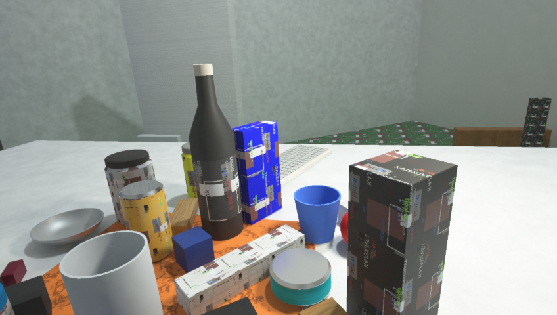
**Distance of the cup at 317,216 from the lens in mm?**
509 mm

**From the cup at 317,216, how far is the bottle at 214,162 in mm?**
189 mm

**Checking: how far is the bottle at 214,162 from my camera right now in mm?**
516 mm

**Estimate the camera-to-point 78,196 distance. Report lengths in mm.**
787 mm

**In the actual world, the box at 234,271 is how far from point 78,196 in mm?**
571 mm

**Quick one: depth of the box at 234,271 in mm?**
425 mm

